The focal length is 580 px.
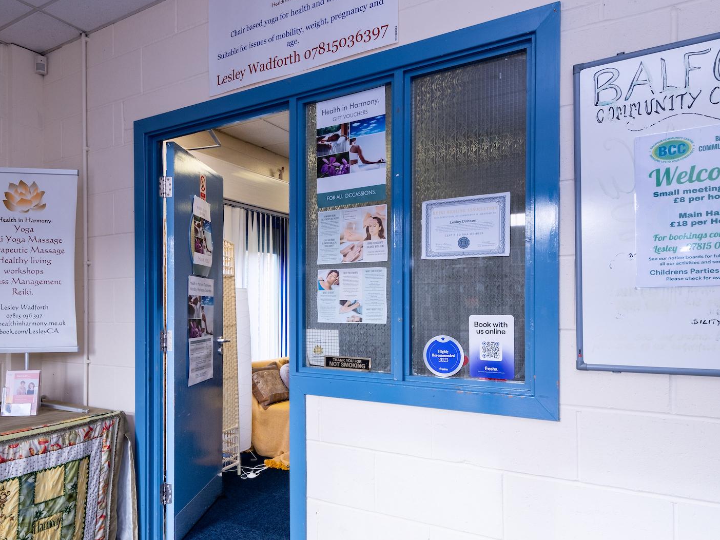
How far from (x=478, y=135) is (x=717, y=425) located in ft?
3.58

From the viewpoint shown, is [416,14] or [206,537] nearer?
[416,14]

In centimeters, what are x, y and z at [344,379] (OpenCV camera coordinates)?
(-7, 41, 218)

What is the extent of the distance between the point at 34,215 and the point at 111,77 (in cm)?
82

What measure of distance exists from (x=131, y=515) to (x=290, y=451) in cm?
106

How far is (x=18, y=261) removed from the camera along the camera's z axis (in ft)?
8.66

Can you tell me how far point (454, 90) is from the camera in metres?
2.09

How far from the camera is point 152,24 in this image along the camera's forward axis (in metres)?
2.75

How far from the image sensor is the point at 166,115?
8.76 ft

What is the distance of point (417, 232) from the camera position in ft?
6.90

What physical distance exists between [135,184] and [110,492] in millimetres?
1495

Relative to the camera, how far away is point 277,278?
5450 mm

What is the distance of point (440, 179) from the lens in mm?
2075

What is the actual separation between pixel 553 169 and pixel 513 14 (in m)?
0.53

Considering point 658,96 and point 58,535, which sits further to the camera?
point 58,535

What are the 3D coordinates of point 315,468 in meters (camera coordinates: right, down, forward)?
(-0.18, 0.78, 2.24)

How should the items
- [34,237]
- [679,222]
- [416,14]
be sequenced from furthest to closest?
[34,237], [416,14], [679,222]

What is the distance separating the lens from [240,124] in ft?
14.5

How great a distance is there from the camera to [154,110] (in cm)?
273

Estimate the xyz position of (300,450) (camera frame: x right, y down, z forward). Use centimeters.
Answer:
(-24, 72, 227)

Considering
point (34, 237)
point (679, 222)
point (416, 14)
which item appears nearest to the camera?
point (679, 222)

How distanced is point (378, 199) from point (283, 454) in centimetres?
290

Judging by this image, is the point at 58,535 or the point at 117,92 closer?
the point at 58,535
